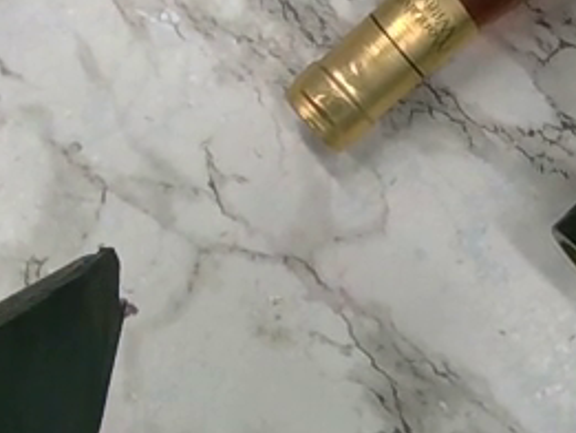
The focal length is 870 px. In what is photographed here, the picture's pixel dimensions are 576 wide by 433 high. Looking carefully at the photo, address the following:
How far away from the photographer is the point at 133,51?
321 millimetres

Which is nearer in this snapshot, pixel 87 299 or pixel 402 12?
pixel 87 299

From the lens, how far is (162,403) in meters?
0.31

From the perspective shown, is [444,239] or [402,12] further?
[444,239]

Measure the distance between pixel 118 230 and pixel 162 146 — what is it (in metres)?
0.03

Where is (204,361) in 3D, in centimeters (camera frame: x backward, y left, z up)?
(-30.6, 2.8, -4.9)

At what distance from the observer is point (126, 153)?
0.32 meters

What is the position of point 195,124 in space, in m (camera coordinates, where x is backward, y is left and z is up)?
(-0.316, 0.032, 0.033)

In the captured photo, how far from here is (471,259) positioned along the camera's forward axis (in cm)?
29.8

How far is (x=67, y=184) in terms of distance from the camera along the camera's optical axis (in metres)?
0.32

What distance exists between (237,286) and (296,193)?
3.8 cm

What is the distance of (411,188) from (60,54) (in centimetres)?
13.7

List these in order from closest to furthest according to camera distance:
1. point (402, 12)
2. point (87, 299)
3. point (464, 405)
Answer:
point (87, 299) < point (402, 12) < point (464, 405)

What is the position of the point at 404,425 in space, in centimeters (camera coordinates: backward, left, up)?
(-29.5, -4.0, -7.0)

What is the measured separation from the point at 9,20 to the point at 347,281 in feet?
0.51

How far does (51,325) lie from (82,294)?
12mm

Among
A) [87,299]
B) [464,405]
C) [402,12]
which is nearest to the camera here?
[87,299]

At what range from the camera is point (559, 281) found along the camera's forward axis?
294mm

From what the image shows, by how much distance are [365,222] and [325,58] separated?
0.06 metres

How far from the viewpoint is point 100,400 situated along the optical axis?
0.15 metres

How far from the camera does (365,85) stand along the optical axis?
0.27m

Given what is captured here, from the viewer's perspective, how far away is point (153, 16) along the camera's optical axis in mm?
322
